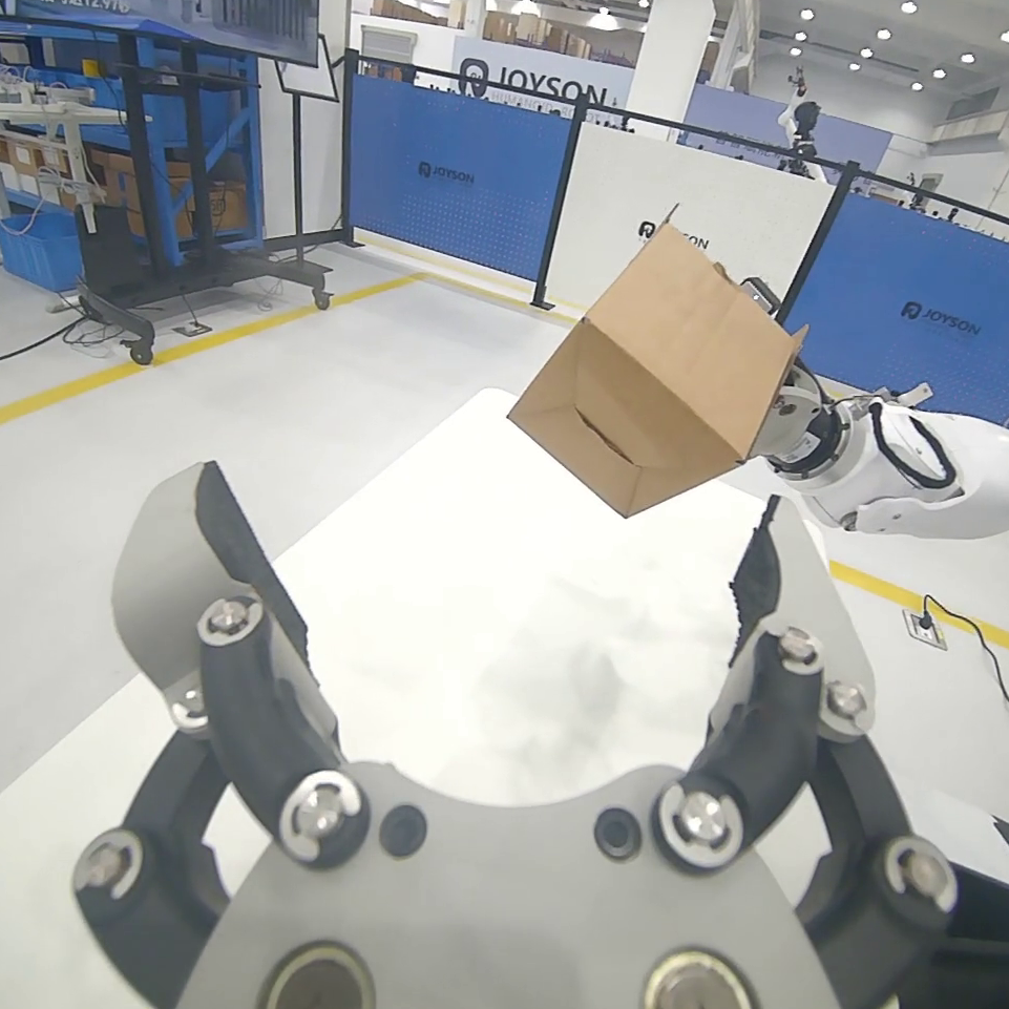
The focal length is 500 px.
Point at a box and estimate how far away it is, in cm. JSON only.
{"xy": [657, 394], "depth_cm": 18.2}
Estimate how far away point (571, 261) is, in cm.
311.4
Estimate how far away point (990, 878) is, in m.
0.595
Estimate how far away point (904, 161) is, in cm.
499.8
